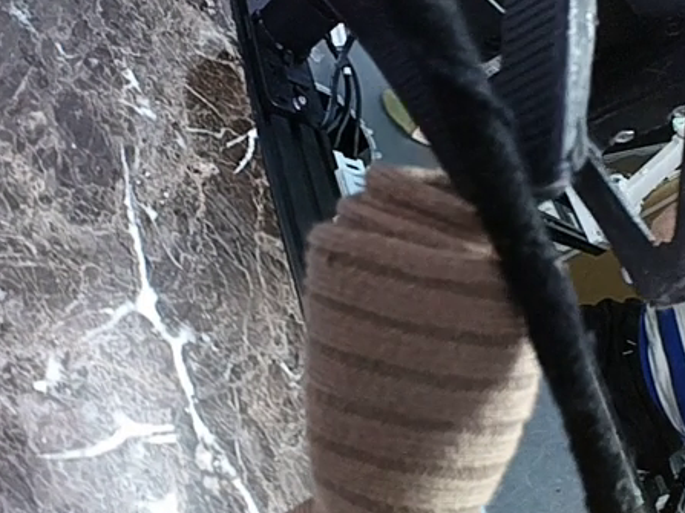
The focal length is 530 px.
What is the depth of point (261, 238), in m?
0.344
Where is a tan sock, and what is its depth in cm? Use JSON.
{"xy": [423, 374], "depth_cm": 6.1}
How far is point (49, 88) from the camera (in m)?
0.256
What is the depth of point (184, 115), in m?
0.337
